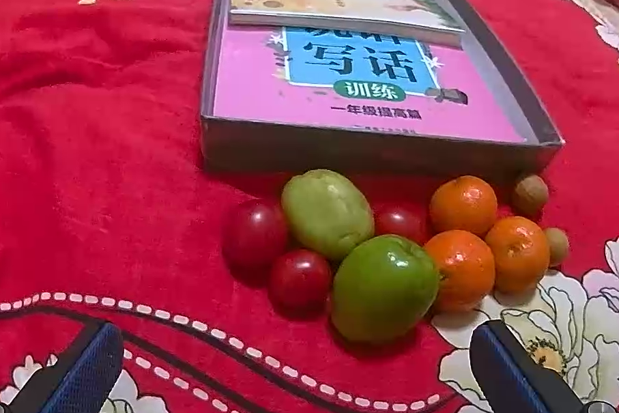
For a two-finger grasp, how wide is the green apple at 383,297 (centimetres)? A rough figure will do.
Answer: 4 centimetres
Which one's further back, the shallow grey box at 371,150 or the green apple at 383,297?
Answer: The shallow grey box
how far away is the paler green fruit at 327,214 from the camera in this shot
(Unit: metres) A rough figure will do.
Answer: 0.20 metres
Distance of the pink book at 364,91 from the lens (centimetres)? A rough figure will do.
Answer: 28 centimetres
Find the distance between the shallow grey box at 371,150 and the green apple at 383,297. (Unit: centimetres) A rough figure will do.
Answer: 9 centimetres
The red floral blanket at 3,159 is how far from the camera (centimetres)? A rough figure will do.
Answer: 21 centimetres
